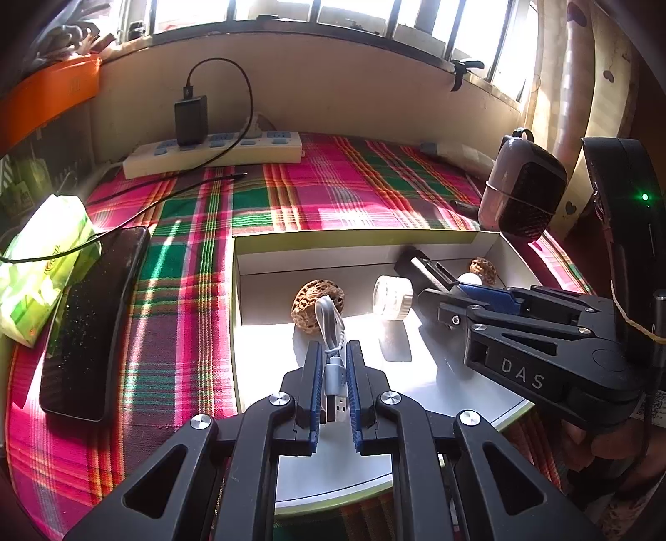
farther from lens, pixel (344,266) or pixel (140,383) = pixel (344,266)
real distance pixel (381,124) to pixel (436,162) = 12.9 cm
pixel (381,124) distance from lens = 42.8 cm
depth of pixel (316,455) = 10.5 cm
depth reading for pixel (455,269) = 21.4 cm
